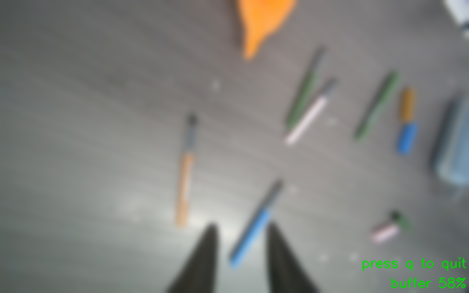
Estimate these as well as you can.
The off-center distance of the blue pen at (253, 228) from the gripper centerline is 2.0 cm to the right.
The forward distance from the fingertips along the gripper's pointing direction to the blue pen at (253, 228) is 8.4 cm.
